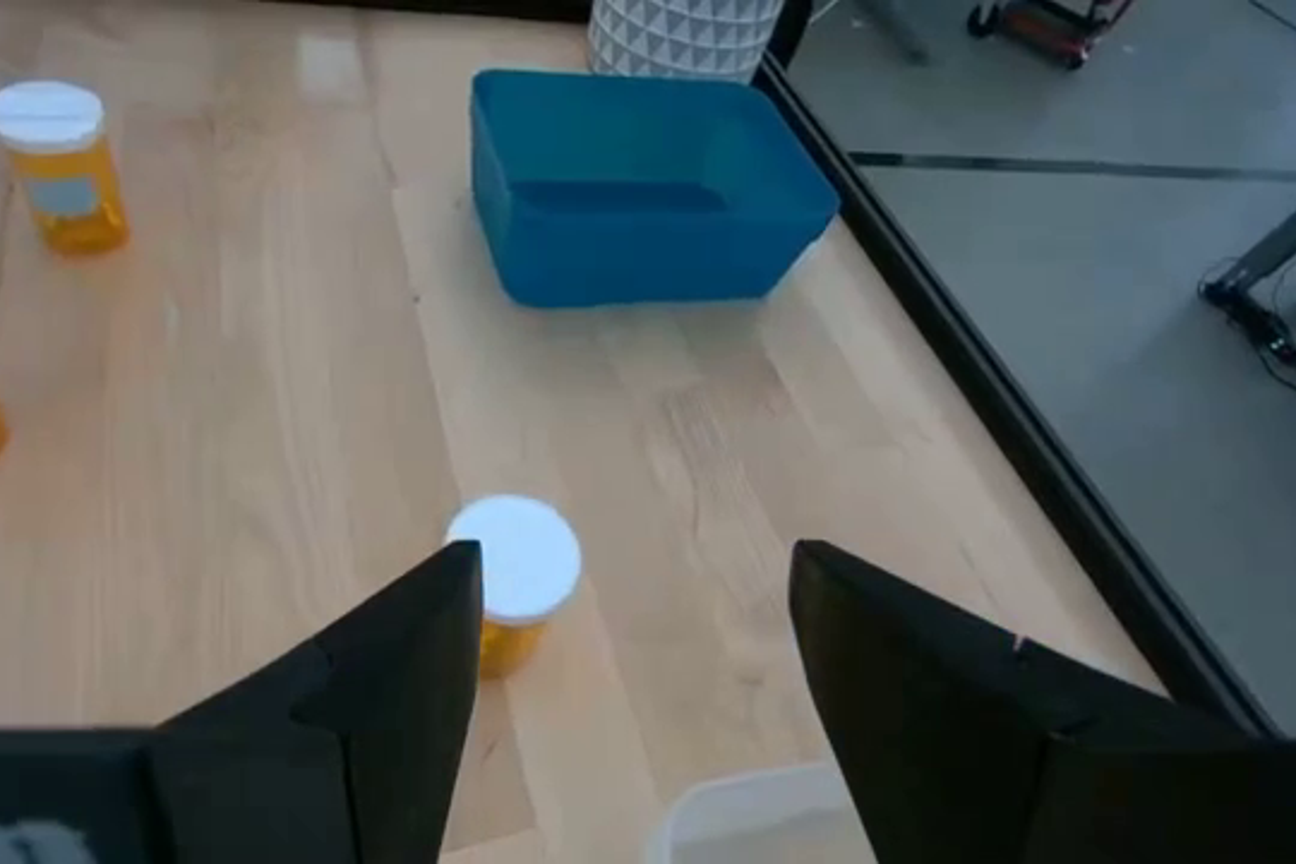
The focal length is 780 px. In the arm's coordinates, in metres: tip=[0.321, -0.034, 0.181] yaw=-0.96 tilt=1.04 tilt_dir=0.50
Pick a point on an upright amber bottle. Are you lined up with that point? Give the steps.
Upright amber bottle: at (512, 584)
Where the gripper would land if lowered vertically: (490, 843)
Offset right in the image: about -0.004 m
Offset up in the image: about 0.063 m
Image right, in the arm's axes = (cos(yaw), sin(yaw)) = (cos(-0.96), sin(-0.96)) = (0.574, -0.819)
Image up, in the arm's axes = (-sin(yaw), cos(yaw)) = (0.819, 0.574)
Move = offset right * image right + offset up * image up = -0.004 * (0.574, -0.819) + 0.063 * (0.819, 0.574) = (0.049, 0.039) m
New position = tip + move = (0.321, -0.034) + (0.049, 0.039) = (0.370, 0.005) m
Distance to move = sqrt(0.049^2 + 0.039^2) = 0.063 m
Lined up (within 0.02 m)? 0.063 >= 0.02, so no
